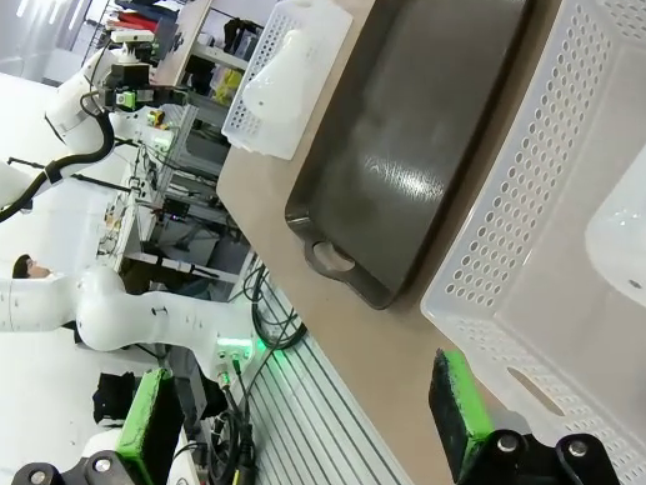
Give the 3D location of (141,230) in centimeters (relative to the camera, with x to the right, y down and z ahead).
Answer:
(-125.4, -9.2, 297.7)

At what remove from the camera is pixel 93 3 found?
16.285ft

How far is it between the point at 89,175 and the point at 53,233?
430 millimetres

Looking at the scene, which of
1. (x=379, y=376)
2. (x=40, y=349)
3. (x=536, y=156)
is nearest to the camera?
(x=536, y=156)

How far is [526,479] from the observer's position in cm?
8.5

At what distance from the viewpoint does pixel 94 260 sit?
2.534m

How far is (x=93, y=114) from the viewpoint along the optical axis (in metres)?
0.714

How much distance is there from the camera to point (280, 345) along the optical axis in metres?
0.880

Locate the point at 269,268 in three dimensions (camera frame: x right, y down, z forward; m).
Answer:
(-0.085, 0.040, 0.712)

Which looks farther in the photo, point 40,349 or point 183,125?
point 40,349

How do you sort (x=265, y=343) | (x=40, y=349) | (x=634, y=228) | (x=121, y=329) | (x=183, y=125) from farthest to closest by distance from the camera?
(x=40, y=349), (x=183, y=125), (x=265, y=343), (x=121, y=329), (x=634, y=228)

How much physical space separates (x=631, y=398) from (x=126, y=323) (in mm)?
808

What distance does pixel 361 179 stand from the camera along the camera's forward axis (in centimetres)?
56.1

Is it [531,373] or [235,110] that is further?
[235,110]

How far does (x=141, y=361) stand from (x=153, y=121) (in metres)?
2.171

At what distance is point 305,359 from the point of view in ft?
2.648

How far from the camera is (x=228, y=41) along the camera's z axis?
3900 millimetres

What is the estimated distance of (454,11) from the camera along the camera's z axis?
0.479 metres

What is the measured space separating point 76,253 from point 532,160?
2.738 metres

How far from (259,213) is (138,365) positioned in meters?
3.438

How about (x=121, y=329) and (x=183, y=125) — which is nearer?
(x=121, y=329)

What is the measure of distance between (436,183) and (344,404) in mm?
407

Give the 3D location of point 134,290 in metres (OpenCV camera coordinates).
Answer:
(-1.236, 0.308, 2.789)
